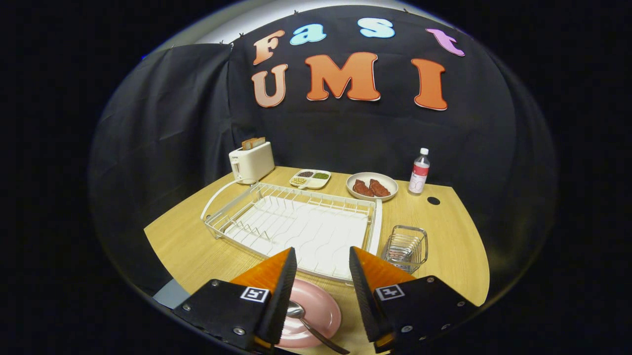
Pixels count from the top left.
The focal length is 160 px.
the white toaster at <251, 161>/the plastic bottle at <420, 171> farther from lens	the white toaster
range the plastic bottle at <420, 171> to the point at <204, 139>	1187 mm
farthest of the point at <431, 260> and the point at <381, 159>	the point at <381, 159>
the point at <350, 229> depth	374 mm
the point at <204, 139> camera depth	826 mm
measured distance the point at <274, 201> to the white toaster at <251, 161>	237 mm
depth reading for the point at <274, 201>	503 mm
